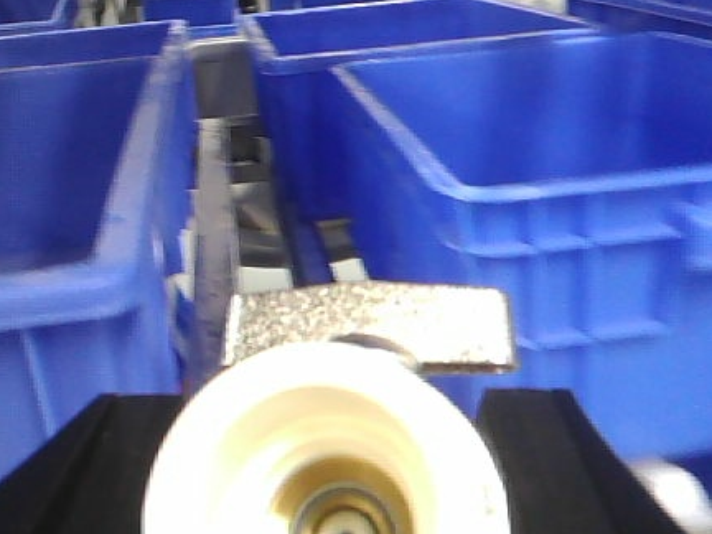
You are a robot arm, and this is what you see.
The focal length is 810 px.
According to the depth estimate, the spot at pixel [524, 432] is 3.9 inches from the camera.
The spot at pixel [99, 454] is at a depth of 3.8 inches.
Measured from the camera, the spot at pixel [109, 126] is 27.2 inches away.
